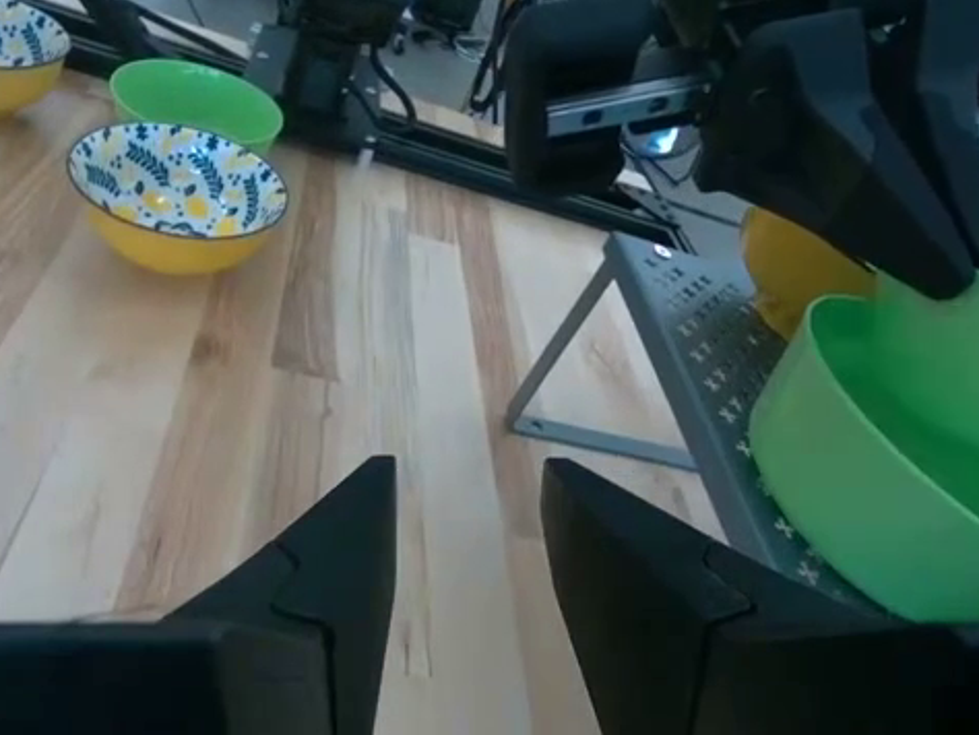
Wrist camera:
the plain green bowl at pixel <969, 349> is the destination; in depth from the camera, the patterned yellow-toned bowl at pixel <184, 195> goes closer
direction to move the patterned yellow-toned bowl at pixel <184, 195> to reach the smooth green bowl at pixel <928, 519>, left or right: right
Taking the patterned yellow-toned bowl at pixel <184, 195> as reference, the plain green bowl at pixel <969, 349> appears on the right side in the photo.
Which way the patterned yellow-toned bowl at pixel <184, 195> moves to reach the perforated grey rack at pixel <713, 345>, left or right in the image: right.
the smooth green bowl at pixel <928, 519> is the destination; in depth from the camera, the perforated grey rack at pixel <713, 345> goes closer
